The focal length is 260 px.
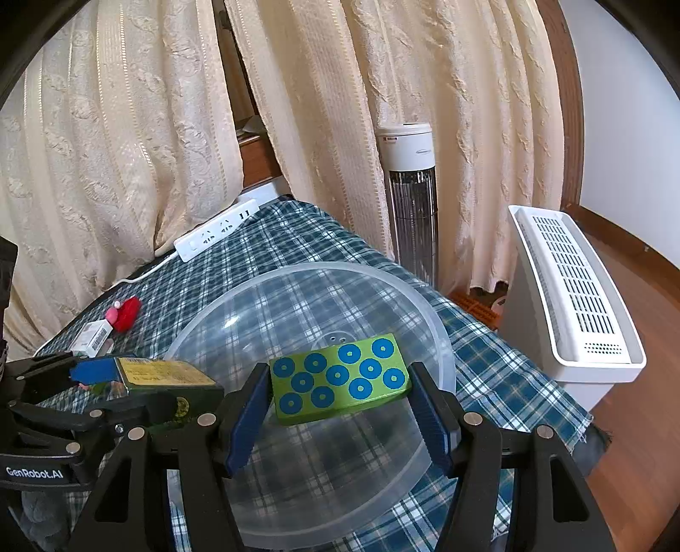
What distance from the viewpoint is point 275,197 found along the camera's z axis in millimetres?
584

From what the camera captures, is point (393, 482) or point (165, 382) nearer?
point (393, 482)

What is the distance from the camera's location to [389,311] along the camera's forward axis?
21.8 centimetres

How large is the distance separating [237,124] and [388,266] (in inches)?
21.47

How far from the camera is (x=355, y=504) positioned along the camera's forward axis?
11.1 cm

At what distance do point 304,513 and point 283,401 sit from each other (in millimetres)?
80

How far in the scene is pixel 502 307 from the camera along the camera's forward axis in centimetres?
103.7

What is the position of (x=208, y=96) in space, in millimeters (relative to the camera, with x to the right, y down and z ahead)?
(-229, -348, 303)

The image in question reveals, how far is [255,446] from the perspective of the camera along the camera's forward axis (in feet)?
0.496

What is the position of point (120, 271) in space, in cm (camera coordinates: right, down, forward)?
(-53.7, -6.8, 46.6)

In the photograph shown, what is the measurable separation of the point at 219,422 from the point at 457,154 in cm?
78.1

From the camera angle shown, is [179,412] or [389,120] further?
[389,120]

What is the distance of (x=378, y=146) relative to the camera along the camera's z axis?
46.9 cm

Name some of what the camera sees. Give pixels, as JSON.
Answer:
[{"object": "white heater", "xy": [570, 289]}]

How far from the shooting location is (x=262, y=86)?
38.8cm

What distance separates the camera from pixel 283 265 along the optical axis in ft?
1.036

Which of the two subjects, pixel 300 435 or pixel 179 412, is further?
pixel 300 435

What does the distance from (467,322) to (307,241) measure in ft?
0.790
